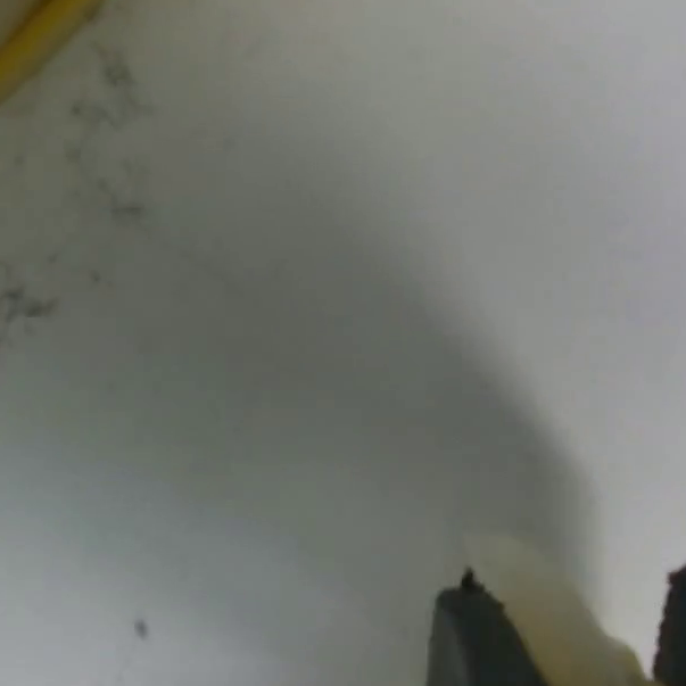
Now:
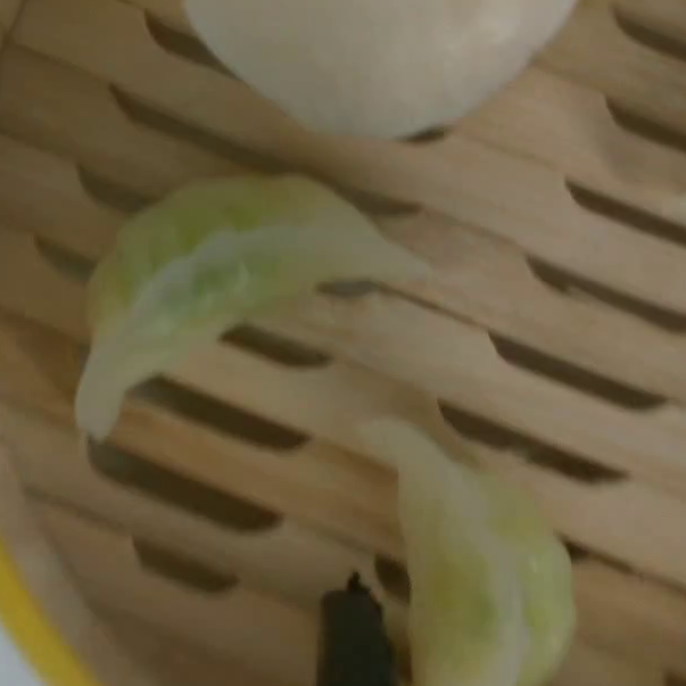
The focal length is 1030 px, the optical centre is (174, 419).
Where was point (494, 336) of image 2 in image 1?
out of view
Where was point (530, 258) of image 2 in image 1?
out of view
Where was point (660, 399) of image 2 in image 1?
out of view
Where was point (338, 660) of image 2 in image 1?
on the gripper
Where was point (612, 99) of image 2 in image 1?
out of view
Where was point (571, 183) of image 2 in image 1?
out of view
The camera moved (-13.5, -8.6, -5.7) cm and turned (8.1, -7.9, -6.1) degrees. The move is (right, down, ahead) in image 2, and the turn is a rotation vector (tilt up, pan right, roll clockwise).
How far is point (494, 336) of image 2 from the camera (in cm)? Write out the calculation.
In image 1: out of view, so can't triangulate
Estimated depth ≈ 16.2 cm
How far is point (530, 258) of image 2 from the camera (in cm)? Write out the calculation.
In image 1: out of view, so can't triangulate
Estimated depth ≈ 16.3 cm
